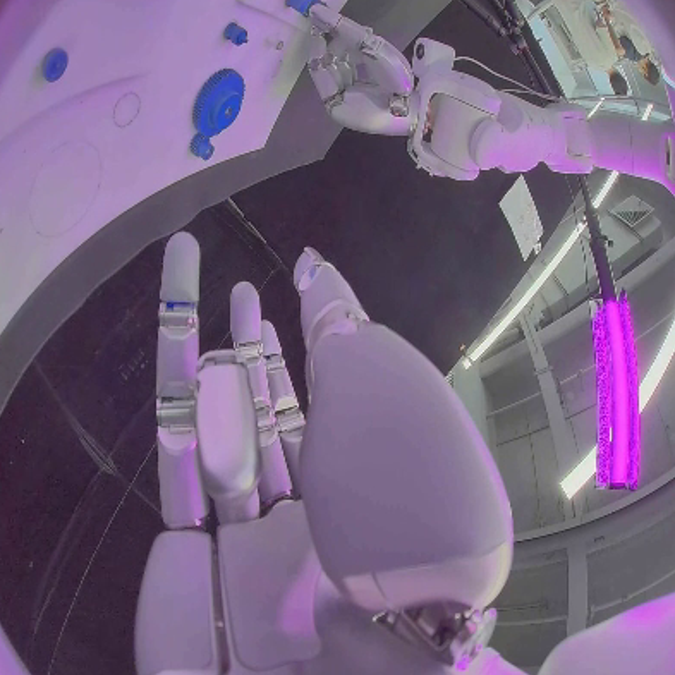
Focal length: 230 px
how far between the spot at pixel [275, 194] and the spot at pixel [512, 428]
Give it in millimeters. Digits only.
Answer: 3547
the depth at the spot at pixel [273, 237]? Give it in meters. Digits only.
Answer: 0.961
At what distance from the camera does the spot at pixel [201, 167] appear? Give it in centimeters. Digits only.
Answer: 22.7
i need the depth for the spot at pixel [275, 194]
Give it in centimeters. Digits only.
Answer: 87.5
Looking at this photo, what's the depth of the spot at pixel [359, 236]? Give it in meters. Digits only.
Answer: 0.956
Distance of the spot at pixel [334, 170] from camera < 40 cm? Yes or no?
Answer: No
